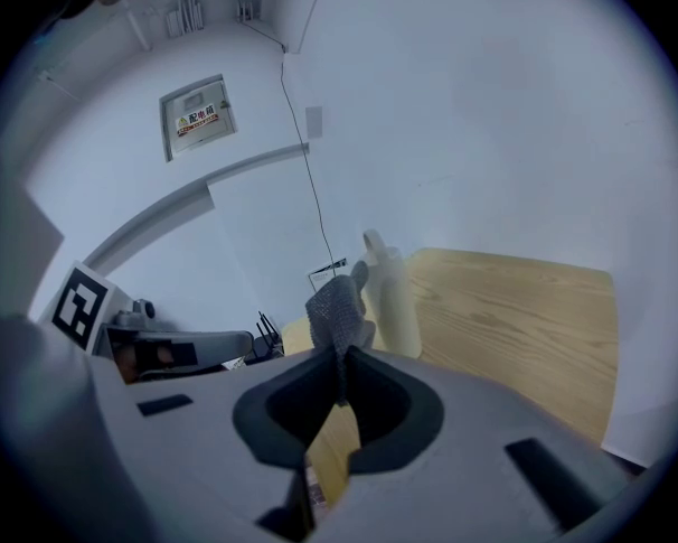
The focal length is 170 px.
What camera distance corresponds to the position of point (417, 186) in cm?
52.4

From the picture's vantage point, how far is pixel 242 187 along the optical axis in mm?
844

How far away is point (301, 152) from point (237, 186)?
1.461ft

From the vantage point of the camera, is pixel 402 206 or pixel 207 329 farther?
pixel 207 329

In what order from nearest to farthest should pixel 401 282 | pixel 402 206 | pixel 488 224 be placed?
pixel 401 282
pixel 488 224
pixel 402 206

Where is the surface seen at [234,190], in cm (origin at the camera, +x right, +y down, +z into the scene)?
(-61.3, -46.5, 83.2)

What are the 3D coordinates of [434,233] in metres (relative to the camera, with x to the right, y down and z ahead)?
(0.351, -0.138, 0.558)

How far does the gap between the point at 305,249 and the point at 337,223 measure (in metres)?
0.274

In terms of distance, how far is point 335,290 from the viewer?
0.112 m

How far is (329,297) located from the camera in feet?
0.367

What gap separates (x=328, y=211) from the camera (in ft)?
3.504

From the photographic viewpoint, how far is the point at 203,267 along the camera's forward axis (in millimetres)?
933

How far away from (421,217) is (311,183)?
2.387ft

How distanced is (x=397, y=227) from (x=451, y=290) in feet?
1.462

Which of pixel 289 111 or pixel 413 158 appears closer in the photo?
pixel 413 158

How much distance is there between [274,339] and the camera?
1.036 m

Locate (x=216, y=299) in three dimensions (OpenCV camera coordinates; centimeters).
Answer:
(-83.4, 19.7, 100.1)

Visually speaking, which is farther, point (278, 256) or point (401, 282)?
point (278, 256)

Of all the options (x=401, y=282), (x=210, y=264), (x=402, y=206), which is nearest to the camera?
(x=401, y=282)

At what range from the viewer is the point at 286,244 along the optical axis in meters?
1.018

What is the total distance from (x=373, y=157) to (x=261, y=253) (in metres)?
0.808

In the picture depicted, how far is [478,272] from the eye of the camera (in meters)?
0.352

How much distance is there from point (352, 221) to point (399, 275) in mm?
917
